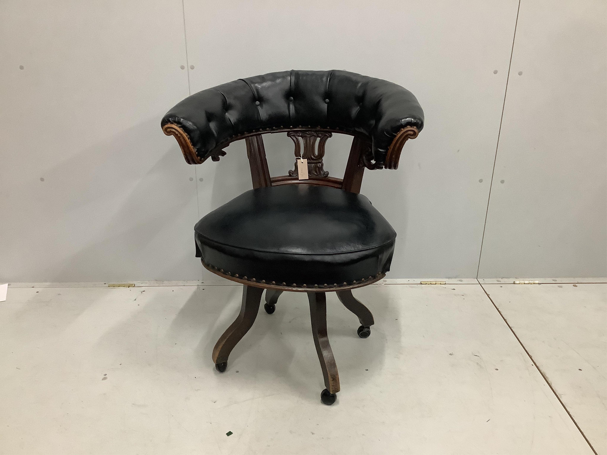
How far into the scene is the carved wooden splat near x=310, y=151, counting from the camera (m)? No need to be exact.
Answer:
The carved wooden splat near x=310, y=151 sits about 1.57 m away.
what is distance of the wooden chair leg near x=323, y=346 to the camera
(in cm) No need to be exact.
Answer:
Approximately 139 cm.
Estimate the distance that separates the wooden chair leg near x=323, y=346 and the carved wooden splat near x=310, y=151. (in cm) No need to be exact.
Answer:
About 52 cm.
